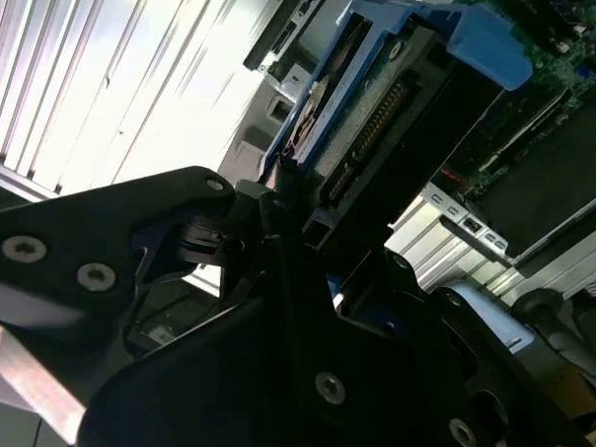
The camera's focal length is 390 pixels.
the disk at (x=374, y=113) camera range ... 11.1 cm
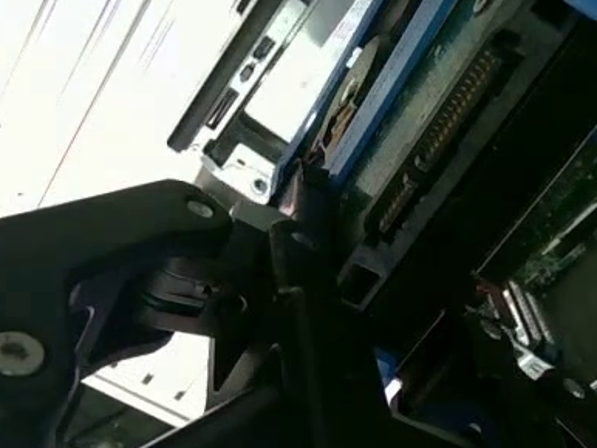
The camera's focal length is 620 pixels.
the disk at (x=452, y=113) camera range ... 11.1 cm
